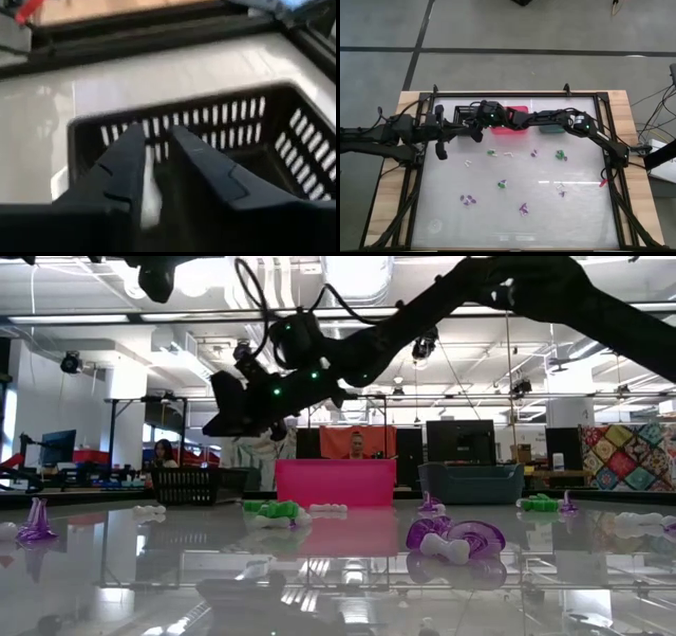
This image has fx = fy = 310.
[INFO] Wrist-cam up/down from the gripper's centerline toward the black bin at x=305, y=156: down
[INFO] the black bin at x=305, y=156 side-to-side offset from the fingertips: right by 0.099 m
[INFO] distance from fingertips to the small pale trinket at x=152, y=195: 0.112 m
